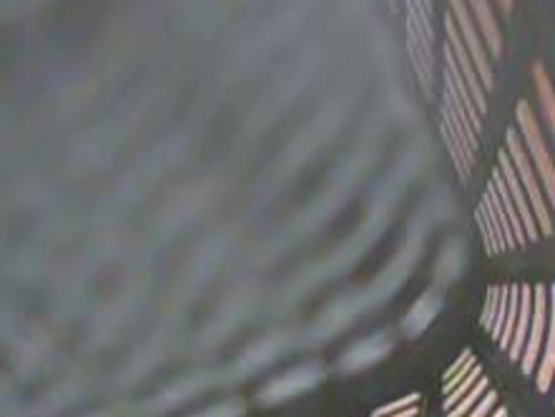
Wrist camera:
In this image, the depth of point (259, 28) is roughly 36 centimetres.
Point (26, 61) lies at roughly 38 centimetres from the camera.
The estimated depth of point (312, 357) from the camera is 34 centimetres.
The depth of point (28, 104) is 38 centimetres.
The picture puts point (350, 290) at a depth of 34 centimetres.
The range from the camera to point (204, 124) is 36 centimetres.
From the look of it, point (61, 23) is 38 centimetres from the camera.
